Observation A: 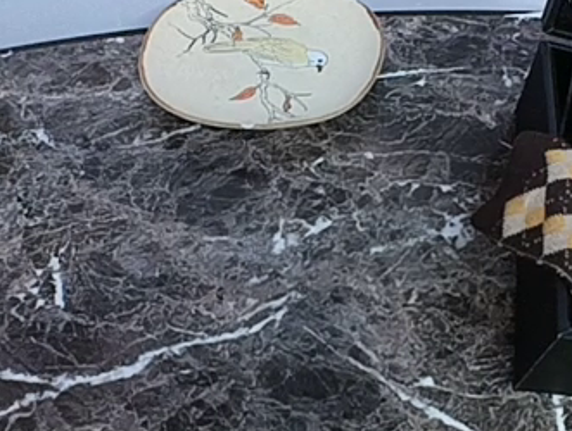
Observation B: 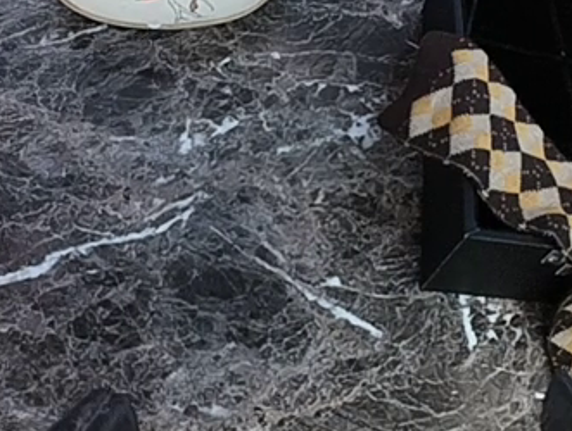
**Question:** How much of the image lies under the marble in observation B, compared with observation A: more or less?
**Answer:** more

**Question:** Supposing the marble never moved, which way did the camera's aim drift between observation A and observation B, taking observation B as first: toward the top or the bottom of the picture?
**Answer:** the top

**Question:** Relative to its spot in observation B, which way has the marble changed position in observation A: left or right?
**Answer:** right

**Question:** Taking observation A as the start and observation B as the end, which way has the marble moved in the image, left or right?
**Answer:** left

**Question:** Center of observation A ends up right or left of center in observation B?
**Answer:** left

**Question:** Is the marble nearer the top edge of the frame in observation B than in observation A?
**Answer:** yes

